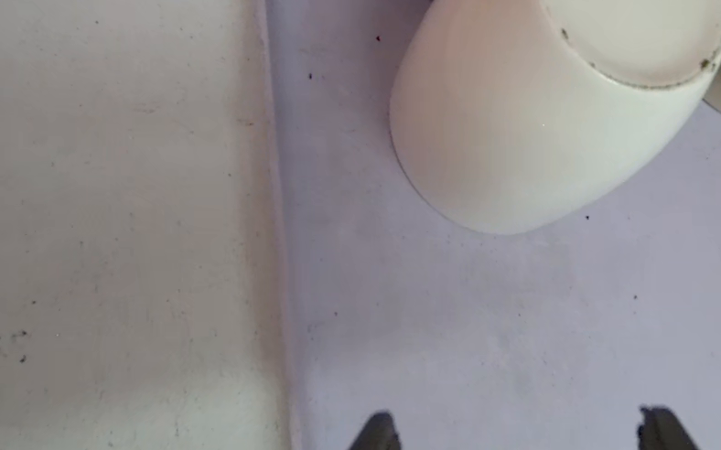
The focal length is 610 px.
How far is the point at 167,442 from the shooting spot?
0.20 meters

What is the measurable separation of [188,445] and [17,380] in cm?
4.7

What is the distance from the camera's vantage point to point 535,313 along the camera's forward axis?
0.709ft

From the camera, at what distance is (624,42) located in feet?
0.40

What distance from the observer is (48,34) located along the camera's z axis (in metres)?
0.22

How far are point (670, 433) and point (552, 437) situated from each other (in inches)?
5.35

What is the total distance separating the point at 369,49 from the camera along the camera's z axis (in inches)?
8.74

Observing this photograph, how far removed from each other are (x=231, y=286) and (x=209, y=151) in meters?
0.04

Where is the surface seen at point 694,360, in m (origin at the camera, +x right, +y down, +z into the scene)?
(0.125, 0.049, 0.219)

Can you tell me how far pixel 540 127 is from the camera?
141mm

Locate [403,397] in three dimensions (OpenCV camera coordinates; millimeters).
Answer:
(16, 49, 209)

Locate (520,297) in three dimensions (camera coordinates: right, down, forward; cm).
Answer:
(5.7, 2.4, 21.6)

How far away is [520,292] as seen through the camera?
21.7 centimetres

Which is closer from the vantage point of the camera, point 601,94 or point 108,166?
point 601,94

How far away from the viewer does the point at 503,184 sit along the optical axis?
173mm

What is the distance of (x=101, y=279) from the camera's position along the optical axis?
0.685 ft

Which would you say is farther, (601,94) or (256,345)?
(256,345)

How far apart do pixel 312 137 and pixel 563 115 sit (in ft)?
0.34

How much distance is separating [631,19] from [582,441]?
0.468ft

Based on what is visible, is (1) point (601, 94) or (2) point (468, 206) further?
(2) point (468, 206)

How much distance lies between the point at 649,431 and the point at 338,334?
0.13m
